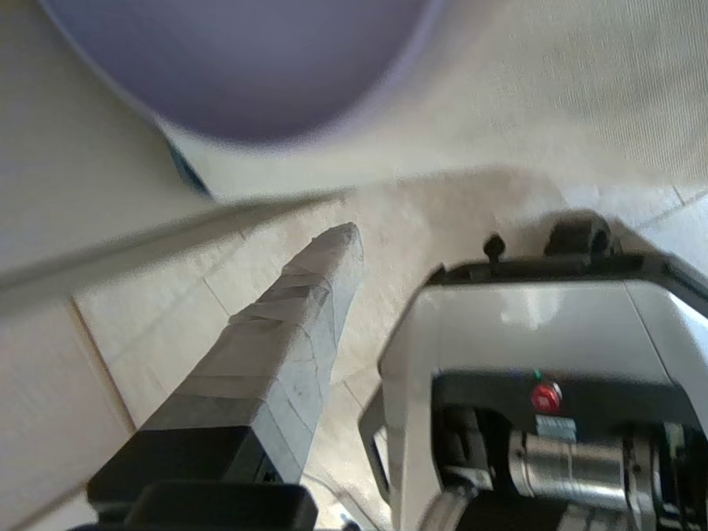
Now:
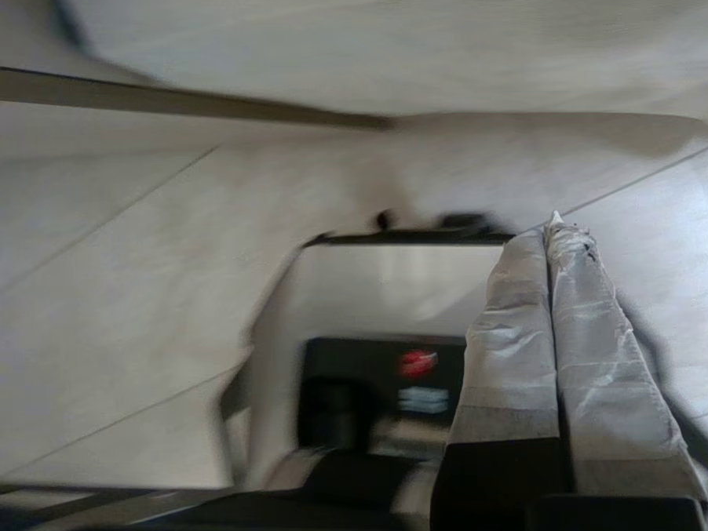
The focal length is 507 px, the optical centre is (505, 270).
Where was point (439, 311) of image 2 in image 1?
[563, 346]
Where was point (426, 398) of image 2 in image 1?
[559, 426]
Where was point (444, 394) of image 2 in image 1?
[576, 424]
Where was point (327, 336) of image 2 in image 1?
[453, 373]
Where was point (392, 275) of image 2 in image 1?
[510, 314]
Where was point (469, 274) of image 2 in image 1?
[592, 312]
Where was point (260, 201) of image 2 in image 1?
[366, 218]
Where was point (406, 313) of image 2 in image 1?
[529, 350]
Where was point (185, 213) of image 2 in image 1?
[301, 235]
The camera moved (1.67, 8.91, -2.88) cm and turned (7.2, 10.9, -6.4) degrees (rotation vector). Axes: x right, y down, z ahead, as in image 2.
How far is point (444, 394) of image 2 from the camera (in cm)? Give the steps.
Same point in image 1: (576, 424)
Lens distortion: small
Corrected for the turn = (576, 424) rotated by (-7.2, -10.9, 6.4) degrees = (458, 498)
Disparity in y = 498 - 394 = 104 px
Pixels from centre = 498 - 270 = 228 px
Depth = (focal length · move down - pixels from centre · move ahead) / disparity = (507 · 8.91 - 228 · (-2.88)) / 104 = (4517.37 - (-656.64)) / 104 = 5174.01 / 104 = 49.8 cm
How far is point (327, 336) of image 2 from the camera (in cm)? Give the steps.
Same point in image 1: (453, 373)
Lens distortion: small
Corrected for the turn = (453, 373) rotated by (-7.2, -10.9, 6.4) degrees = (333, 435)
Disparity in y = 435 - 336 = 99 px
Pixels from centre = 435 - 270 = 165 px
Depth = (focal length · move down - pixels from centre · move ahead) / disparity = (507 · 8.91 - 165 · (-2.88)) / 99 = (4517.37 - (-475.2)) / 99 = 4992.57 / 99 = 50.4 cm
